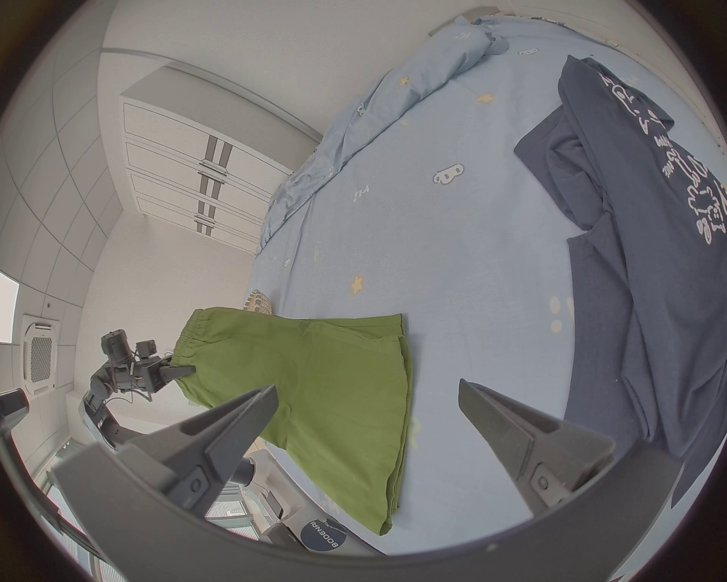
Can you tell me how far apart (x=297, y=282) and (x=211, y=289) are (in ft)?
9.174

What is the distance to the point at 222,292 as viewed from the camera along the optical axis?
2.479 m

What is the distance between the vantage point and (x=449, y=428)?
16.9 cm

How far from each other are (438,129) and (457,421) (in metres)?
0.477

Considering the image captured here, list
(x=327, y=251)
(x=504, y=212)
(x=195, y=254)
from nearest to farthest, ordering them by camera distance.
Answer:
(x=504, y=212)
(x=327, y=251)
(x=195, y=254)

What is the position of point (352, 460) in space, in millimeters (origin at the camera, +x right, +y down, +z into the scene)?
(-14, 232, 223)

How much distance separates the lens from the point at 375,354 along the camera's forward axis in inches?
10.28

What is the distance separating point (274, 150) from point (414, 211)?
1.397m

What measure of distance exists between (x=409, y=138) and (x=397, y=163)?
7.9 cm

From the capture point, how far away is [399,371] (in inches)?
8.94

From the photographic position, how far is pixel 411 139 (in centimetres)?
36.2

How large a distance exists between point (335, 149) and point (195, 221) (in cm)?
214.9

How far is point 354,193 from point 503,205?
1.197 ft

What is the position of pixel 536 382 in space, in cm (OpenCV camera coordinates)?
(15.1, 7.8, 12.7)

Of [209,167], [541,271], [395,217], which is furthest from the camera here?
[209,167]

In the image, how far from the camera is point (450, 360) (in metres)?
0.194

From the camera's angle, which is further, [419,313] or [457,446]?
[419,313]

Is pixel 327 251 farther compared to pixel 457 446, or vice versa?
pixel 327 251

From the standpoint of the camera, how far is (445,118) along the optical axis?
0.299 meters

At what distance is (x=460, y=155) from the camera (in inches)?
10.01

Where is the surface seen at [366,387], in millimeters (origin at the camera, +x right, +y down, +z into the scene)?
(5, 132, 257)

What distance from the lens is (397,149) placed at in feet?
1.277

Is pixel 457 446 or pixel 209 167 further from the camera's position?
pixel 209 167
